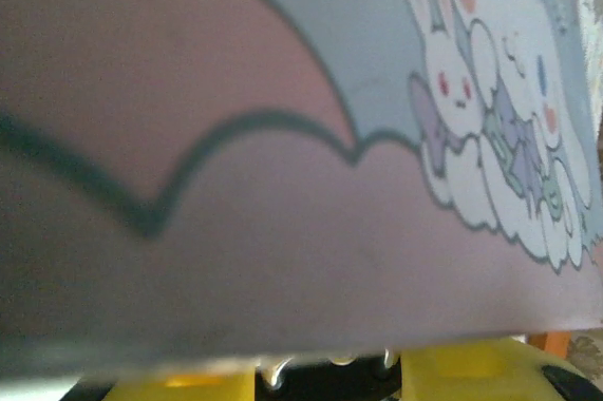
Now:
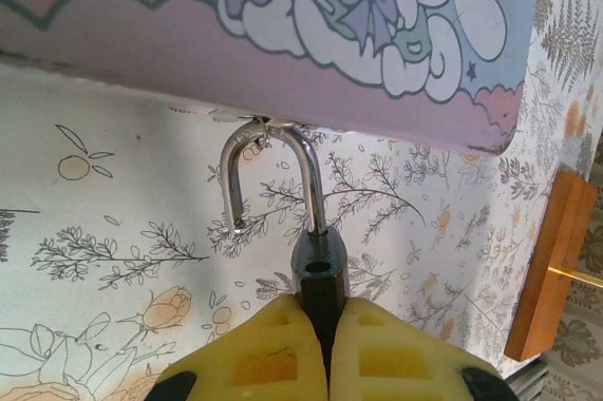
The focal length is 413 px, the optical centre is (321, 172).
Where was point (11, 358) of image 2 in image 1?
out of view
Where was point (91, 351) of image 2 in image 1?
out of view
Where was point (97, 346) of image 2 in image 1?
out of view
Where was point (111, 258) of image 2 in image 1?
hidden
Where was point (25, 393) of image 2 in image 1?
out of view
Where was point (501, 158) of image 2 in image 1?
hidden
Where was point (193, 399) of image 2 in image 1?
on the gripper
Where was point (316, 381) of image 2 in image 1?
on the gripper
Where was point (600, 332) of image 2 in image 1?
out of view
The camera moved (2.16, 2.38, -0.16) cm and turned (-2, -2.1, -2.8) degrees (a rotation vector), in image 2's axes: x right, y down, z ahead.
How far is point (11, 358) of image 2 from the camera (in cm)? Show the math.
In image 1: out of view, so can't triangulate
Depth by eye ≈ 12.5 cm
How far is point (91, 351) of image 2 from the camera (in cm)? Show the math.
In image 1: out of view, so can't triangulate
Depth by eye ≈ 14.1 cm
